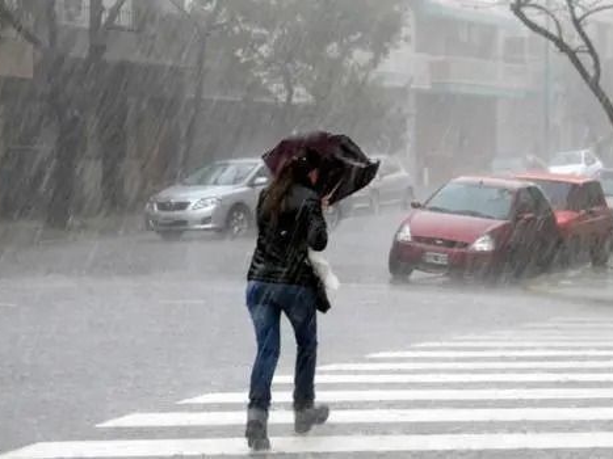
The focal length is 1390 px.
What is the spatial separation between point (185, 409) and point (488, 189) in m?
12.3

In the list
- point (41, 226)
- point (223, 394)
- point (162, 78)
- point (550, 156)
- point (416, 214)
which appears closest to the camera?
point (223, 394)

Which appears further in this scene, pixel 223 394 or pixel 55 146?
pixel 55 146

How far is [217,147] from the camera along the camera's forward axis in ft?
130

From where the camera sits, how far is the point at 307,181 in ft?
25.0

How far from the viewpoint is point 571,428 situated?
27.5 ft

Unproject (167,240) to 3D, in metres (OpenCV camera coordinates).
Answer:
(-2.73, 0.22, 27.25)

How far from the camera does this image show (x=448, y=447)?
7.76 metres

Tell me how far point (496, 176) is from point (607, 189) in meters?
6.35

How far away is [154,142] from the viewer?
37.5 m

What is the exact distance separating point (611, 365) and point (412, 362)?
1599 millimetres

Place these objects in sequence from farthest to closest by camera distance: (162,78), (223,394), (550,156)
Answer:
1. (550,156)
2. (162,78)
3. (223,394)

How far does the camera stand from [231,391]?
32.1 ft

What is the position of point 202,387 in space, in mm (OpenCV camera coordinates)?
(-745, 1137, 9989)

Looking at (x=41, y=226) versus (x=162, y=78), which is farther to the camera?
(x=162, y=78)

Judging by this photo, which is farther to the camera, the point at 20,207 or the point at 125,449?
the point at 20,207

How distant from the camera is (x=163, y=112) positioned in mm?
37310

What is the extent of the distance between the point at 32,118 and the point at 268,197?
2599 centimetres

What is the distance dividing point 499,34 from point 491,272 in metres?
43.6

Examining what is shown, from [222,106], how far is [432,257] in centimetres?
2149

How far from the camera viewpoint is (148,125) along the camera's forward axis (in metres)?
37.2

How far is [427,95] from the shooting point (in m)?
55.8

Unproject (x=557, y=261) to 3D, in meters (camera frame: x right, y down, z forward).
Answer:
(3.83, 0.49, 21.13)
